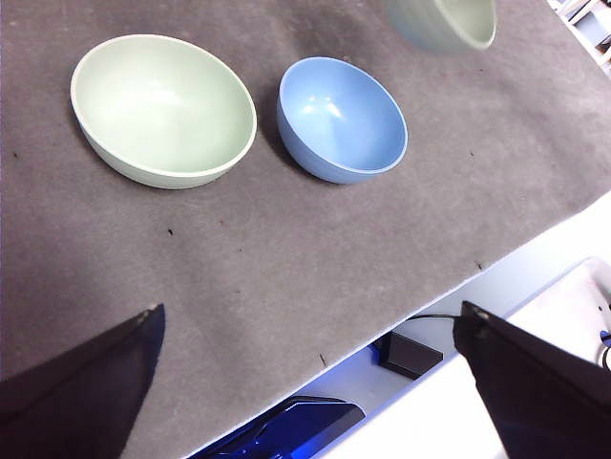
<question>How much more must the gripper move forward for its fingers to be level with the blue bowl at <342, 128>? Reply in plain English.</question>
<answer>Counting only the direction the gripper points, the blue bowl at <342, 128> is ahead of the jaw tips by 37.0 cm.</answer>
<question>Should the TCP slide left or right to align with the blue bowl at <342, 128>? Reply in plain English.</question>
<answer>In this image, the blue bowl at <342, 128> sits on the gripper's right.</answer>
